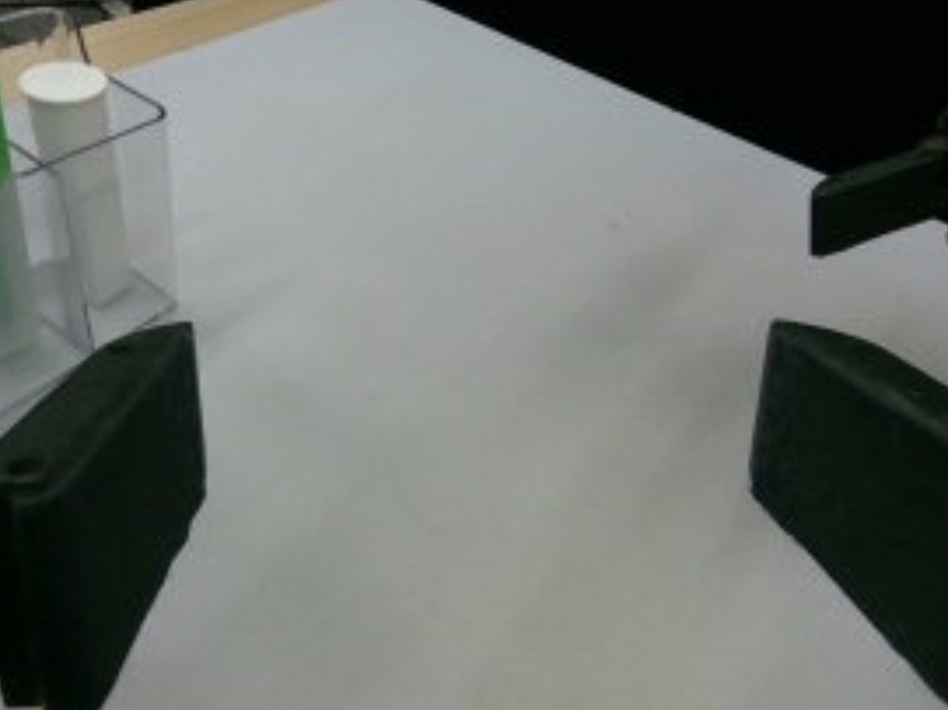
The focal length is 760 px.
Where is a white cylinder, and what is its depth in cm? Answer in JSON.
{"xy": [61, 85], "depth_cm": 24.3}
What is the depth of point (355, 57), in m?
0.494
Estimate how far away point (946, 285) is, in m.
0.402
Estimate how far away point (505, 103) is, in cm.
47.9
